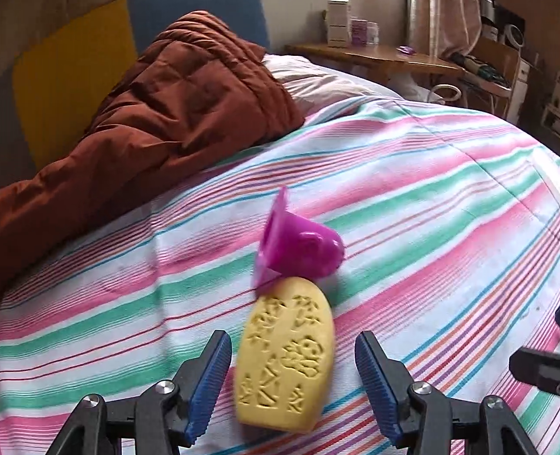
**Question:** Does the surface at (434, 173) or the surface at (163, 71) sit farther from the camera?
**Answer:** the surface at (163, 71)

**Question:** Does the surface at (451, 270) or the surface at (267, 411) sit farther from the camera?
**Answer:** the surface at (451, 270)

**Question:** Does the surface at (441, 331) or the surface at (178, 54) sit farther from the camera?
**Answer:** the surface at (178, 54)

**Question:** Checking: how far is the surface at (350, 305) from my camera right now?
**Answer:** roughly 137mm

